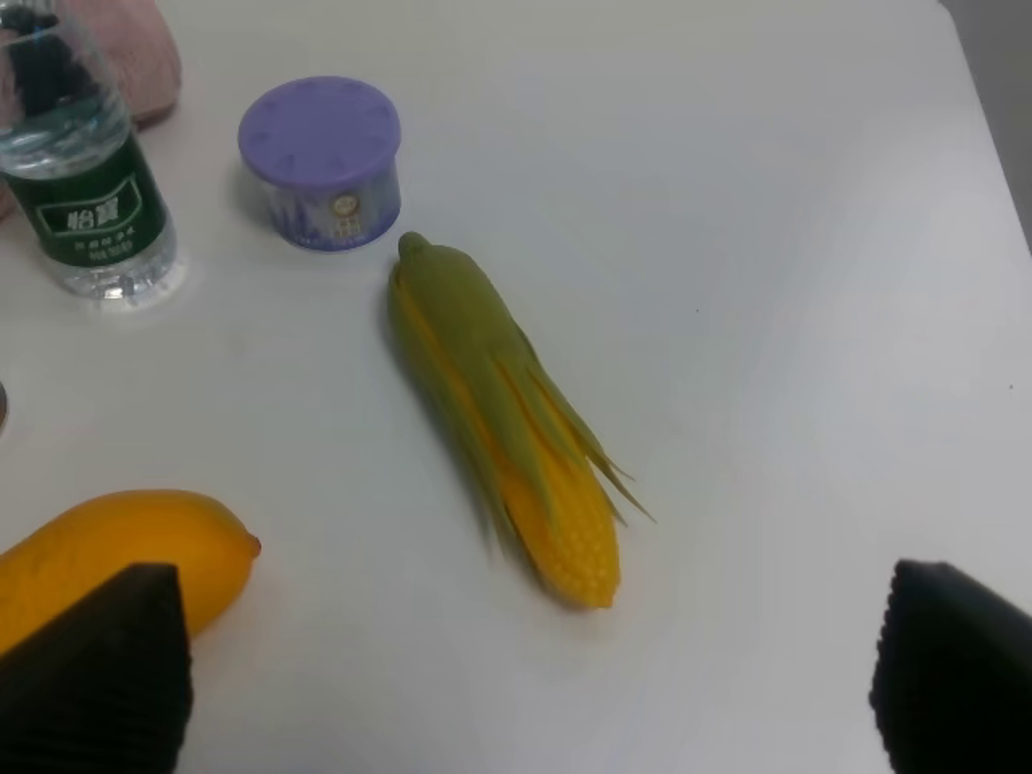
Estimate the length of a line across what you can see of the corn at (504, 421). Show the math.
Real span ≈ 4.9 cm
Edge pixels: (462, 452), (555, 386)
Span in the image = sqrt((555 - 462)^2 + (452 - 386)^2) = 114 px
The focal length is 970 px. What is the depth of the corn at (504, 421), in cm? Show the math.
Distance from the camera = focal length * real span / span in the image = 970 * 4.9 / 114 = 41.7 cm
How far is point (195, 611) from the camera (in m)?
0.35
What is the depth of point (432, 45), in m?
0.63
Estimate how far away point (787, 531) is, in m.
0.41
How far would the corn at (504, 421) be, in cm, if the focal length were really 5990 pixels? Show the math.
Distance from the camera = focal length * real span / span in the image = 5990 * 4.9 / 114 = 257.5 cm
